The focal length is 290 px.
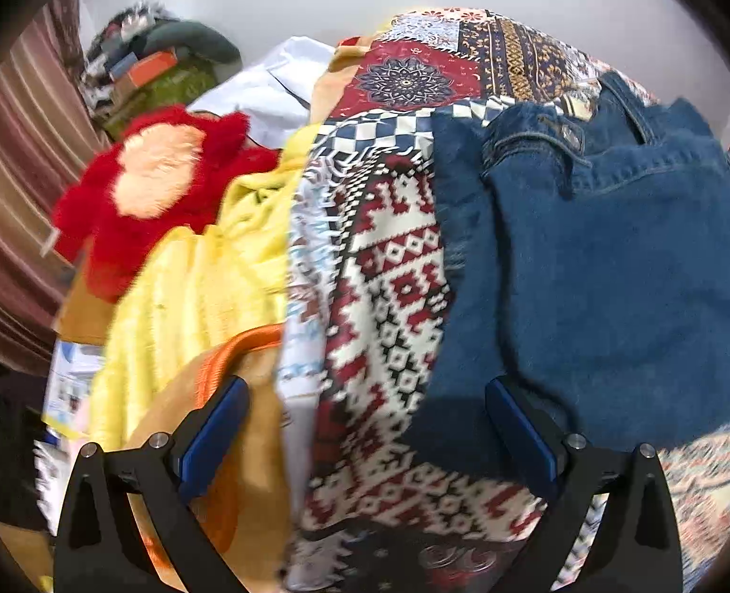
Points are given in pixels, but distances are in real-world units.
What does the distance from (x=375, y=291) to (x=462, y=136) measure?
0.372ft

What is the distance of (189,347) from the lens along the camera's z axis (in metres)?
0.113

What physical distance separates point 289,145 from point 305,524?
0.971 ft

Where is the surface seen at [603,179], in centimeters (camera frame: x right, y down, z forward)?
(15.5, -7.7, 13.1)

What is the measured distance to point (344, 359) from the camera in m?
0.121

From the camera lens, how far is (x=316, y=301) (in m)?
0.135

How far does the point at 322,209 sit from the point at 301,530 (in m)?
0.167

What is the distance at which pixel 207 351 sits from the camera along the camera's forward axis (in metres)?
0.112

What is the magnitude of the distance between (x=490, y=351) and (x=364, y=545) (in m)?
0.122

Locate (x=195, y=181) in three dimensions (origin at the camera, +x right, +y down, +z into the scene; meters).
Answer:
(-0.185, -0.125, 0.261)

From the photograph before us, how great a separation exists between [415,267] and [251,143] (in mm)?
323

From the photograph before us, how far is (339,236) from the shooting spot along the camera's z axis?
5.97 inches

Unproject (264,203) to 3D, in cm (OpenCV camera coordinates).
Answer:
(-9.0, -8.3, 24.2)

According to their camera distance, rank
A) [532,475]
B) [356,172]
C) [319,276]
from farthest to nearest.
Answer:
[356,172]
[319,276]
[532,475]

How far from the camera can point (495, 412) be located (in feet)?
0.312

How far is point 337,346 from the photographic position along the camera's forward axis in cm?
12.3

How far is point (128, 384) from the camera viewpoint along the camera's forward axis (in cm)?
9.3

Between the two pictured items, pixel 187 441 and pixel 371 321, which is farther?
pixel 371 321

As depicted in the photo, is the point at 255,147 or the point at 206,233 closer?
the point at 206,233

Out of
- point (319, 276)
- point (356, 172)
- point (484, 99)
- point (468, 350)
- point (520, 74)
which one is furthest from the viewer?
point (520, 74)

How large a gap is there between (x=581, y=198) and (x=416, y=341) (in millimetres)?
131

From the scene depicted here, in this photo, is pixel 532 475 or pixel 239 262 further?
pixel 239 262

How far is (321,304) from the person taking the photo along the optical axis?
0.134 m
